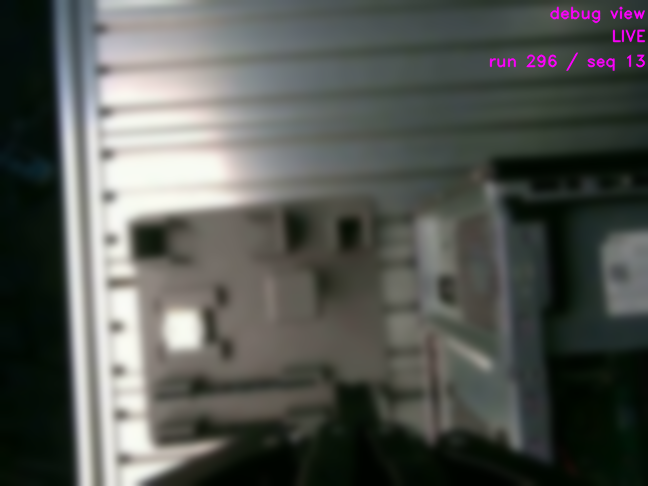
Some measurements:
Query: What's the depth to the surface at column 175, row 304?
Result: 35.0 centimeters
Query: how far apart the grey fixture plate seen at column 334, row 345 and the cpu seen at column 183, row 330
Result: 13.2 centimeters
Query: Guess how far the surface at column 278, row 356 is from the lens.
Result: 35.7 centimeters
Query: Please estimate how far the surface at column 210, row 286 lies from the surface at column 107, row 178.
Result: 13.9 centimeters
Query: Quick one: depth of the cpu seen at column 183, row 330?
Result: 34.6 centimeters
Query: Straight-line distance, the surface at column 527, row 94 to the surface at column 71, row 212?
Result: 43.6 centimeters
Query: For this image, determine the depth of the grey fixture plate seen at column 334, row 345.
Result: 35.8 centimeters
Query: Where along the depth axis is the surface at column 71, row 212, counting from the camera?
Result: 36.6 centimeters
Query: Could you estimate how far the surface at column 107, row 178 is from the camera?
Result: 36.9 centimeters
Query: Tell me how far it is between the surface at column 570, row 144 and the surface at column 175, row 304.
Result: 38.8 centimeters
